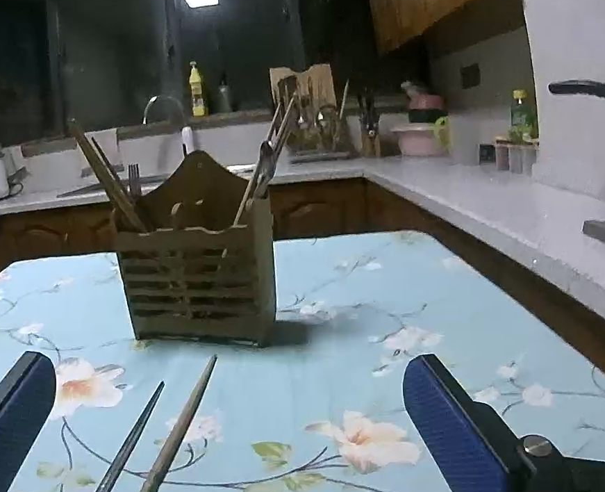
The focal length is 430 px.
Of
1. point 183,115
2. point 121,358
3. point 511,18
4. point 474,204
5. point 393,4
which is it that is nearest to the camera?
point 121,358

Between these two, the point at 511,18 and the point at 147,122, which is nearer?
the point at 511,18

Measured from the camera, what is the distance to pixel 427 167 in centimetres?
132.6

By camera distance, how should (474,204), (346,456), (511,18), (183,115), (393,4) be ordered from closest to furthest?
(346,456) < (474,204) < (511,18) < (393,4) < (183,115)

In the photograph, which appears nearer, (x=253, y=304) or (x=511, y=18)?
(x=253, y=304)

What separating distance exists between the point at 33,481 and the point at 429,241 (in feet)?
2.135

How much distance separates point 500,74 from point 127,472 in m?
1.624

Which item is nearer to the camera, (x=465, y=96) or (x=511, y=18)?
(x=511, y=18)

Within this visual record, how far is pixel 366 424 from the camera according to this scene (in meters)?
0.277

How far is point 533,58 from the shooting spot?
0.821 m

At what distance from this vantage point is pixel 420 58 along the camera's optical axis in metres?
2.019

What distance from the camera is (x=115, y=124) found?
6.635ft

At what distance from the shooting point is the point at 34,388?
0.085 metres

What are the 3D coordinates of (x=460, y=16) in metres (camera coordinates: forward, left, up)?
(1.116, -0.516, 0.685)

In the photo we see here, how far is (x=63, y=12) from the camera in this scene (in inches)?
73.53

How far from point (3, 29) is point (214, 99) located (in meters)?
1.429

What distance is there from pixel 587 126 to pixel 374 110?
1.151 meters

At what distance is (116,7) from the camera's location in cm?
189.5

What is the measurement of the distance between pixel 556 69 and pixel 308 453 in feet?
2.931

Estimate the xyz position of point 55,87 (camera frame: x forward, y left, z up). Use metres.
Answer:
(1.955, 1.329, 0.885)

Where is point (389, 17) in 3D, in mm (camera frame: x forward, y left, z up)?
(1655, -415, 977)

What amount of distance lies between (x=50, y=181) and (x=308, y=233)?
140.5cm

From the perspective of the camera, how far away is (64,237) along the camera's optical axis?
1443 millimetres
